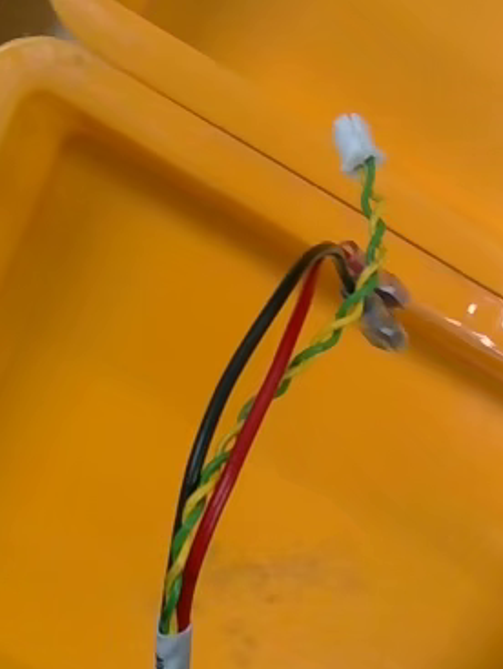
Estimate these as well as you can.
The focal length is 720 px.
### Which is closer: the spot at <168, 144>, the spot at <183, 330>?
The spot at <168, 144>.

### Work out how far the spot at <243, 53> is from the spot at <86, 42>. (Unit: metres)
0.081 m.

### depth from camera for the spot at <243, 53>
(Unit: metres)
0.278 m.

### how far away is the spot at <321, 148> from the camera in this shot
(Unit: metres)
0.223 m.

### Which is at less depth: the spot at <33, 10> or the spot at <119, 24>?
The spot at <119, 24>.

